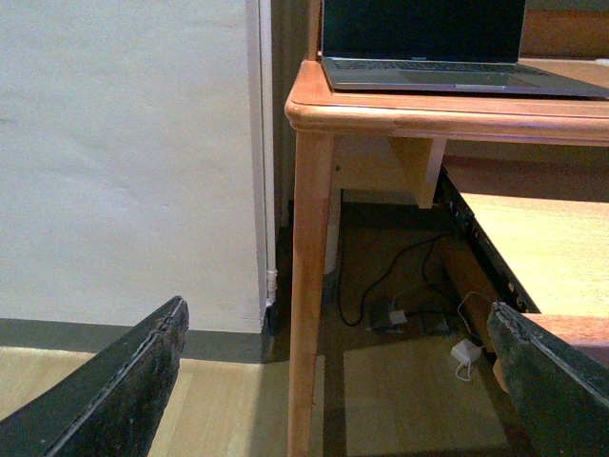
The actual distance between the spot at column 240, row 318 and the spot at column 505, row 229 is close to 70.3 centimeters.
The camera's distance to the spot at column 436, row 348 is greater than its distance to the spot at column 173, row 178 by 31.2 centimeters.
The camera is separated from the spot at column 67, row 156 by 70.2 centimeters.
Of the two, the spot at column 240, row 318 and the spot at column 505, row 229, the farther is the spot at column 240, row 318.
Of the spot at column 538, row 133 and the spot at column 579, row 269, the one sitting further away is the spot at column 538, row 133.
